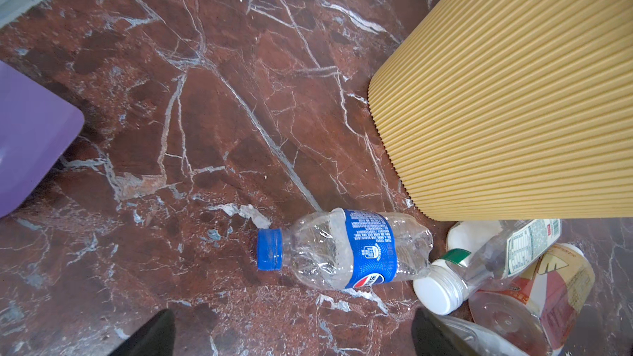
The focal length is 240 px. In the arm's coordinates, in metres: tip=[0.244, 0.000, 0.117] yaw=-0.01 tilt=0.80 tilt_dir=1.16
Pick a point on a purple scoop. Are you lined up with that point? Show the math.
Purple scoop: pixel (16, 126)
Going straight down, the gripper lands at: (238, 289)
Offset right in the picture ≈ -0.146 m
Offset up in the picture ≈ 0.099 m
Picture right, in the arm's axes = (cos(yaw), sin(yaw)) = (cos(-0.01), sin(-0.01)) = (1.000, -0.010)
Picture up, in the arm's axes = (-sin(yaw), cos(yaw)) = (0.010, 1.000)
Move = offset right × picture right + offset up × picture up = -0.146 × (1.000, -0.010) + 0.099 × (0.010, 1.000) = (-0.145, 0.100) m
Goal = tip + move = (0.244, 0.000) + (-0.145, 0.100) = (0.099, 0.100) m
Length of the move = √((-0.145)² + 0.100²) = 0.176 m
Lined up (within 0.02 m)? 0.176 ≥ 0.02, so no
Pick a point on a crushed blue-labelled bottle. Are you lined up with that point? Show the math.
Crushed blue-labelled bottle: pixel (341, 248)
Going straight down, the gripper lands at: (238, 289)
Offset right in the picture ≈ 0.073 m
Offset up in the picture ≈ 0.030 m
Picture right, in the arm's axes = (cos(yaw), sin(yaw)) = (cos(-0.01), sin(-0.01)) = (1.000, -0.010)
Picture up, in the arm's axes = (-sin(yaw), cos(yaw)) = (0.010, 1.000)
Move = offset right × picture right + offset up × picture up = 0.073 × (1.000, -0.010) + 0.030 × (0.010, 1.000) = (0.073, 0.029) m
Goal = tip + move = (0.244, 0.000) + (0.073, 0.029) = (0.317, 0.029) m
Length of the move = √(0.073² + 0.029²) = 0.079 m
Lined up (within 0.02 m)? 0.079 ≥ 0.02, so no
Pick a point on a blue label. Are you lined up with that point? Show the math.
Blue label: pixel (370, 232)
Going straight down, the gripper lands at: (238, 289)
Offset right in the picture ≈ 0.100 m
Offset up in the picture ≈ 0.042 m
Picture right, in the arm's axes = (cos(yaw), sin(yaw)) = (cos(-0.01), sin(-0.01)) = (1.000, -0.010)
Picture up, in the arm's axes = (-sin(yaw), cos(yaw)) = (0.010, 1.000)
Move = offset right × picture right + offset up × picture up = 0.100 × (1.000, -0.010) + 0.042 × (0.010, 1.000) = (0.100, 0.041) m
Goal = tip + move = (0.244, 0.000) + (0.100, 0.041) = (0.344, 0.041) m
Length of the move = √(0.100² + 0.041²) = 0.108 m
Lined up (within 0.02 m)? 0.108 ≥ 0.02, so no
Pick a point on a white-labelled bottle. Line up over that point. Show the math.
White-labelled bottle: pixel (507, 244)
Going straight down, the gripper lands at: (238, 289)
Offset right in the picture ≈ 0.251 m
Offset up in the picture ≈ 0.035 m
Picture right, in the arm's axes = (cos(yaw), sin(yaw)) = (cos(-0.01), sin(-0.01)) = (1.000, -0.010)
Picture up, in the arm's axes = (-sin(yaw), cos(yaw)) = (0.010, 1.000)
Move = offset right × picture right + offset up × picture up = 0.251 × (1.000, -0.010) + 0.035 × (0.010, 1.000) = (0.251, 0.032) m
Goal = tip + move = (0.244, 0.000) + (0.251, 0.032) = (0.495, 0.032) m
Length of the move = √(0.251² + 0.032²) = 0.253 m
Lined up before the move (within 0.02 m)? 0.253 ≥ 0.02, so no
